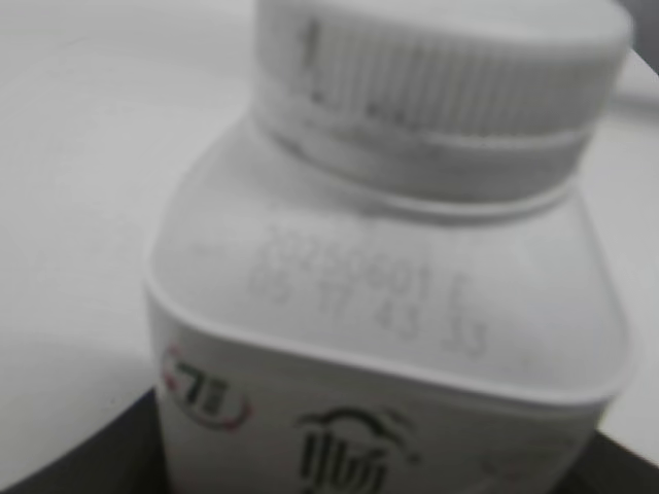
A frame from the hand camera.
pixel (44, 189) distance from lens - 20.1 centimetres
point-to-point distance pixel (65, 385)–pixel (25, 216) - 7.5 centimetres
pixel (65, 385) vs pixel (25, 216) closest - pixel (65, 385)
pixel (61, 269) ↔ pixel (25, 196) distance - 4.2 centimetres
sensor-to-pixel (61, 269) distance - 17.6 centimetres
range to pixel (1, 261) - 17.5 centimetres
